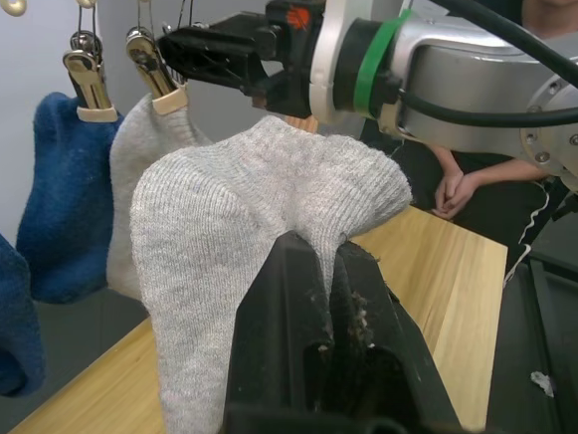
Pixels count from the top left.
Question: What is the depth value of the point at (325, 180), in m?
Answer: 0.101 metres from the camera.

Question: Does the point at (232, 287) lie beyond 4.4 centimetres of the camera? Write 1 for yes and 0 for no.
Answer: 1

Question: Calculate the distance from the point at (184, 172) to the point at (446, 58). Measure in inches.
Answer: approx 5.8 inches

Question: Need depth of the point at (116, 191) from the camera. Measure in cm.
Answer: Close to 23.2 centimetres.

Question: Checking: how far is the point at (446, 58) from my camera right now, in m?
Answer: The point at (446, 58) sits about 0.189 metres away.

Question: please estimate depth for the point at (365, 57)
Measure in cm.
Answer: It's about 19.6 centimetres away.

